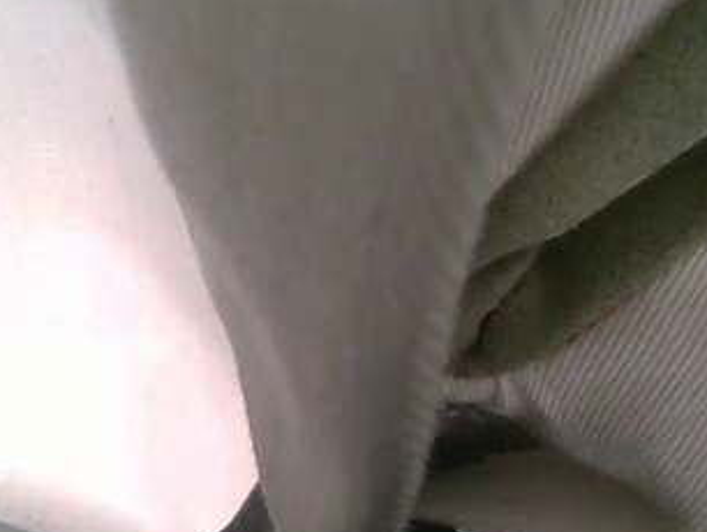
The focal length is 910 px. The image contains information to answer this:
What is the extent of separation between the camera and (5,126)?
6.61 inches

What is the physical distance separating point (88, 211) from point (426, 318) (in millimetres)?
95

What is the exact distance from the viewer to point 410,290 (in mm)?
99

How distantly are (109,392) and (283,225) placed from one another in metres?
0.111

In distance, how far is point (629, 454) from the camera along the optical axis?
0.113 meters

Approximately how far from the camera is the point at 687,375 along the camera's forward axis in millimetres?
105

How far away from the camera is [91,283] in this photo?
0.184 m

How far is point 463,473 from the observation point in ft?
0.397

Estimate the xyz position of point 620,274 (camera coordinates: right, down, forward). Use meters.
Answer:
(0.030, 0.001, 0.103)

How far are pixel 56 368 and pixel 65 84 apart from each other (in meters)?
0.069

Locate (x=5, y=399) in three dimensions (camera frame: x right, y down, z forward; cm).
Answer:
(-8.0, 3.1, 20.6)

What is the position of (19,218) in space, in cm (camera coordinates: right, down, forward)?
(-6.5, -0.9, 17.9)

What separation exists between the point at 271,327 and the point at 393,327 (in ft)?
0.057

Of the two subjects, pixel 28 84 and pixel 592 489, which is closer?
pixel 592 489

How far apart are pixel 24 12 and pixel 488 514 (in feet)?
0.364

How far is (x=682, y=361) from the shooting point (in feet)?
0.341

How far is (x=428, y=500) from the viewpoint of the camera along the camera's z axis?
0.381ft

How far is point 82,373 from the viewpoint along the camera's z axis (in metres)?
0.199

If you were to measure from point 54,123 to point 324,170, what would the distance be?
8.7 cm
